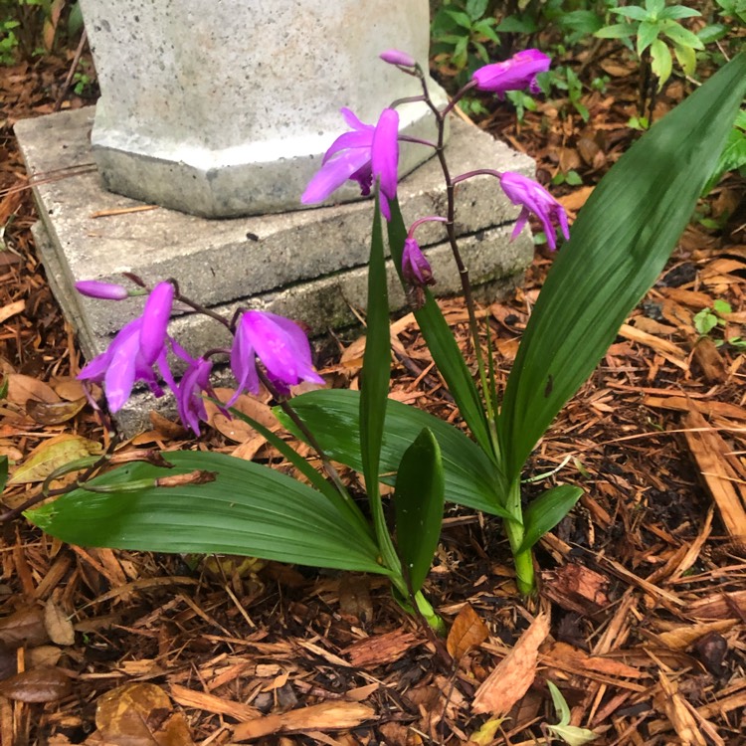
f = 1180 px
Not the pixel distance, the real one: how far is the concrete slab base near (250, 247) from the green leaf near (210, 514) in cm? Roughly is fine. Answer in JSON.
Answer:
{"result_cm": 30}
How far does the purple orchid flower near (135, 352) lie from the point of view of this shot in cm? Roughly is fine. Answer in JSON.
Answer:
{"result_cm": 64}
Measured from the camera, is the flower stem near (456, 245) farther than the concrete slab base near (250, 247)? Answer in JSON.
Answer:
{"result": false}
